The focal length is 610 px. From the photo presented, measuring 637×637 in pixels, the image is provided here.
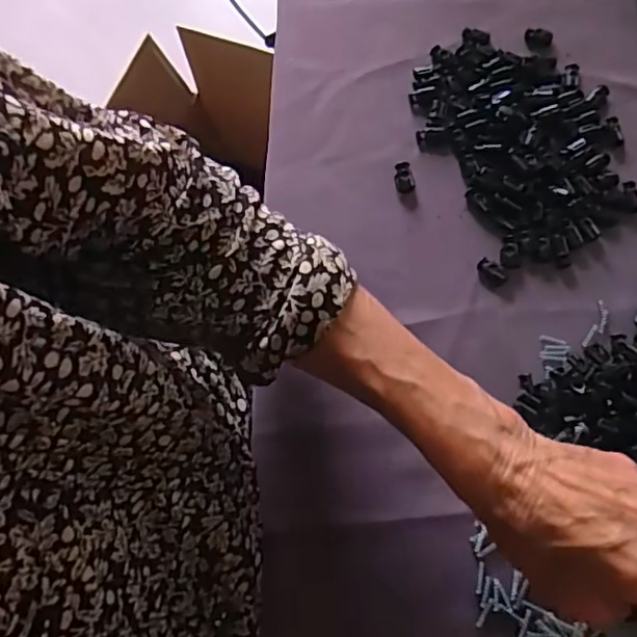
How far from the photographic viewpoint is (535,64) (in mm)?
419

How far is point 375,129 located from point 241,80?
0.399m

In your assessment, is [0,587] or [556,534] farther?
[556,534]

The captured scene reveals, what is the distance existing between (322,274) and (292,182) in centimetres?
14.5

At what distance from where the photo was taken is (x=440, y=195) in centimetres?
41.2

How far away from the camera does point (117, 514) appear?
0.290 meters

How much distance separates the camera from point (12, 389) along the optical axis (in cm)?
21.3

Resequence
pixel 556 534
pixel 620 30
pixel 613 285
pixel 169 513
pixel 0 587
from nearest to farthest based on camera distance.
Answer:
1. pixel 0 587
2. pixel 556 534
3. pixel 169 513
4. pixel 613 285
5. pixel 620 30

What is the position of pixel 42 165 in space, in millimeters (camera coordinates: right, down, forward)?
(-95, -54, 220)

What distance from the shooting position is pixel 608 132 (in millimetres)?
403

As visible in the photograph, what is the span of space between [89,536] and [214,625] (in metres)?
0.093

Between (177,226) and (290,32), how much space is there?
0.856ft

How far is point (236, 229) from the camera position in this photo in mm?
289

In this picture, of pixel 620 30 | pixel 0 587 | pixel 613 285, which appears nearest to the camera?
pixel 0 587

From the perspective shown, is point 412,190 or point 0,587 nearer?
point 0,587

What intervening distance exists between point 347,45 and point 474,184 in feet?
0.488

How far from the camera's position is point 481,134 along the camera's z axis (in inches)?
16.12

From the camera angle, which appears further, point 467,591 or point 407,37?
point 407,37

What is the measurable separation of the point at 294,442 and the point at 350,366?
10.2cm

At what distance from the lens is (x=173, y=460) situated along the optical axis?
11.98 inches

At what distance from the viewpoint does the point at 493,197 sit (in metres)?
0.395

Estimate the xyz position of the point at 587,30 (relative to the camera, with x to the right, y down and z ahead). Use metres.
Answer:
(0.204, -0.219, 0.427)

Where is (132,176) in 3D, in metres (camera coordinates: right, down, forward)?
(-0.074, -0.058, 0.252)
